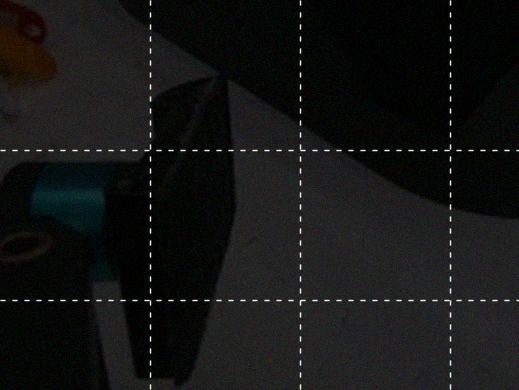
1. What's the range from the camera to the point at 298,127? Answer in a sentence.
The point at 298,127 sits 26.9 cm from the camera.
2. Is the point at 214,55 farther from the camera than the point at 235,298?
Yes
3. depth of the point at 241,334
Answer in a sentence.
The point at 241,334 lies at roughly 19.7 cm from the camera.
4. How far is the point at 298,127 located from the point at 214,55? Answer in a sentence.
As the crow flies, the point at 298,127 to the point at 214,55 is 5.3 cm.
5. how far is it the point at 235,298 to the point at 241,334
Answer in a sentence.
The distance from the point at 235,298 to the point at 241,334 is 1.3 cm.
